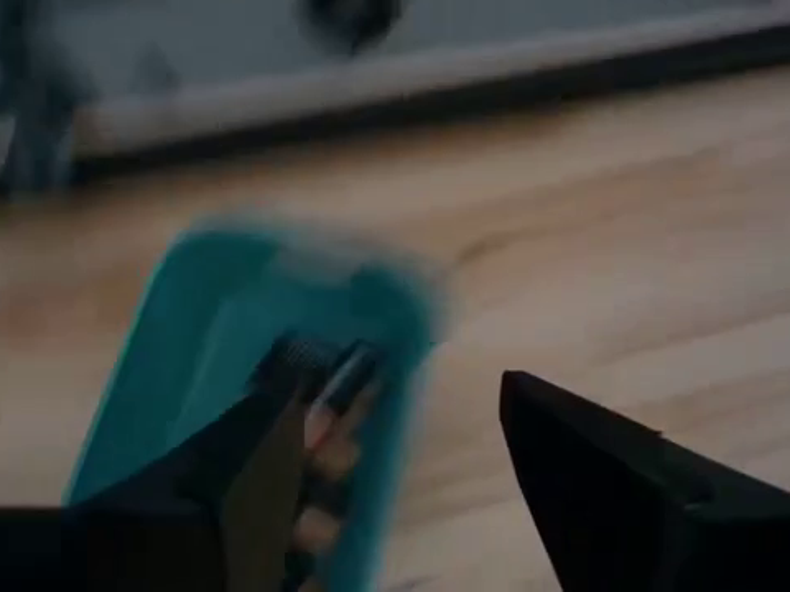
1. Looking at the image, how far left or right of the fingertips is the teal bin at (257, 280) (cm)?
5.2 to the left
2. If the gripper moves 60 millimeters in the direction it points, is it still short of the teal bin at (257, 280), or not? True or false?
True
